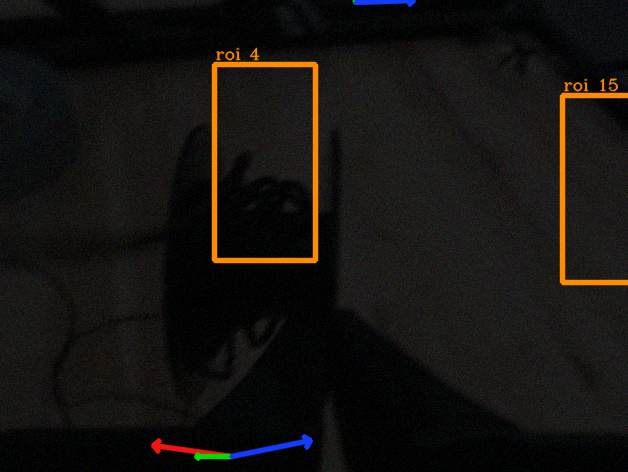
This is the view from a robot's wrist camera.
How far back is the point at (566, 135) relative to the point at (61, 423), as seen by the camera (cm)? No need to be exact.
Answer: approximately 24 cm
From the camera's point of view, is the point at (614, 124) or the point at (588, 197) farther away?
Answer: the point at (614, 124)
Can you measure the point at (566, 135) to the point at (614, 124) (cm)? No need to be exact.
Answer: approximately 7 cm
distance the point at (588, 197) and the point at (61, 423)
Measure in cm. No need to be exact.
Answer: approximately 47 cm
